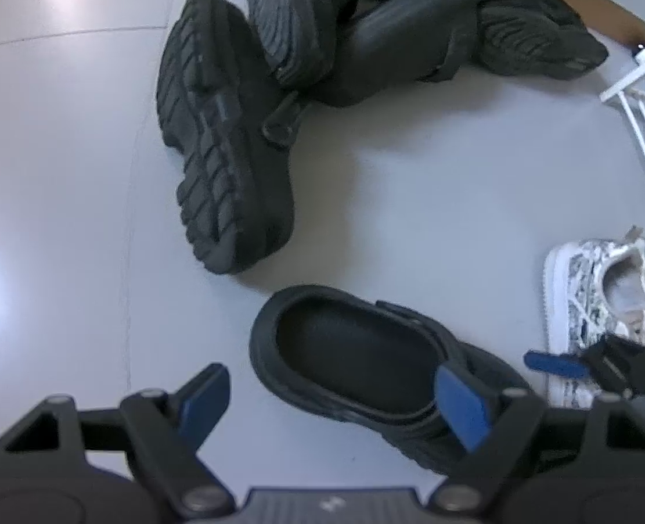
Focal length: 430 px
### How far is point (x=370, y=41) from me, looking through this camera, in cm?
That's 33.7 centimeters.

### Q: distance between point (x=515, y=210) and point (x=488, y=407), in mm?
Best guess: 404 millimeters.

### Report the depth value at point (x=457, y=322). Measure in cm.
I'd say 39.6 centimeters.

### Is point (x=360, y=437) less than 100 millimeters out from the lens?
No.

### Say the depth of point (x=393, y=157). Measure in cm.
Roughly 42.8 centimeters.

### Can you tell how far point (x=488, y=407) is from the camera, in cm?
The depth is 10.0 centimeters.

